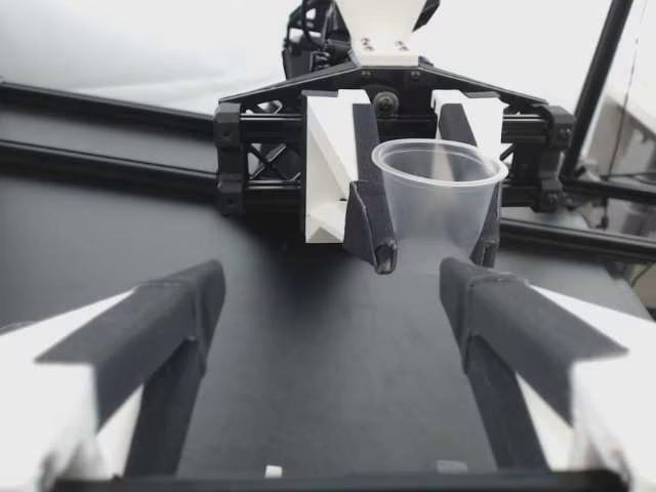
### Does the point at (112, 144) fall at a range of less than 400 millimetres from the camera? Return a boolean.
False

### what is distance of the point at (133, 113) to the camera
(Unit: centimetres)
74.9 centimetres.

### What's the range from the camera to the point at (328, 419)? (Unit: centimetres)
40.6 centimetres.

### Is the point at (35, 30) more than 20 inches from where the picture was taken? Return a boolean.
True

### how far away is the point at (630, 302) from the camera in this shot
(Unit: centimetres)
57.6 centimetres.

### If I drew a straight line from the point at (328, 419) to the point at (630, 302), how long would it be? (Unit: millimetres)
317 millimetres.

